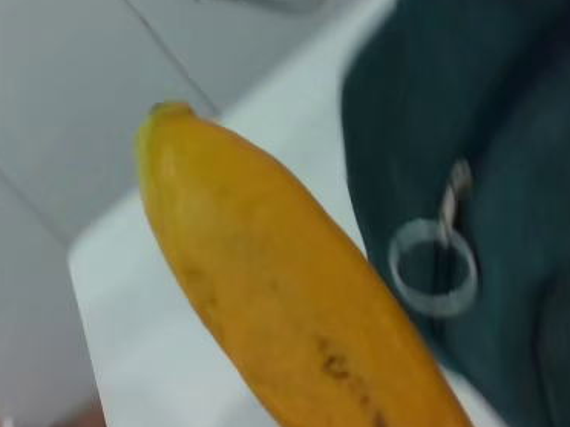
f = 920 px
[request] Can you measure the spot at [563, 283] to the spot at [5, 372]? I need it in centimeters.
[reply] approx. 156.5 cm
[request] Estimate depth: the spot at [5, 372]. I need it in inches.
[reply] approx. 67.7 in
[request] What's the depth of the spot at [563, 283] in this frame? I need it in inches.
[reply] approx. 12.0 in
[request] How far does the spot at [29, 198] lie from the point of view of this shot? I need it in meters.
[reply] approx. 1.578 m
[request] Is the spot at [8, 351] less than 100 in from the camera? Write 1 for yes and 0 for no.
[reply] 1
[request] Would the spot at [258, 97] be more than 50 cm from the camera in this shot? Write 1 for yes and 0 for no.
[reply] 1
